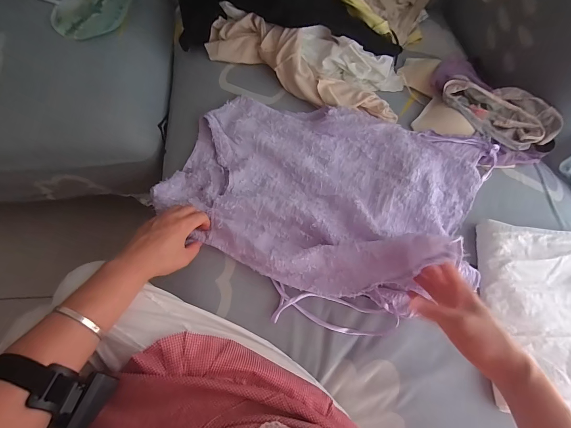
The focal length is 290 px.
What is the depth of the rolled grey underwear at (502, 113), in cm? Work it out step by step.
Opposite edges: (445, 82), (554, 139)
True size ≈ 25.6 cm
Size in the image = √((554 - 445)² + (139 - 82)²) = 123 px
Depth = focal length · true size / size in the image = 290 · 25.6 / 123 = 60.4 cm
